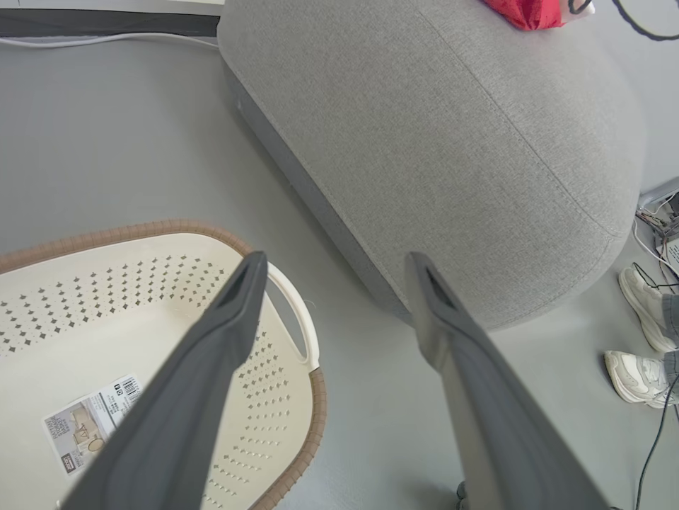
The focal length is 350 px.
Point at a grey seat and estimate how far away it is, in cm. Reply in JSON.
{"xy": [450, 142], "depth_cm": 32.7}
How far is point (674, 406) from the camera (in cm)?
86.5
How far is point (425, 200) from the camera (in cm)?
35.9
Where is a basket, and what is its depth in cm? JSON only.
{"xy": [83, 244], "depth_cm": 23.7}
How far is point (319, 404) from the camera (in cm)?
28.4
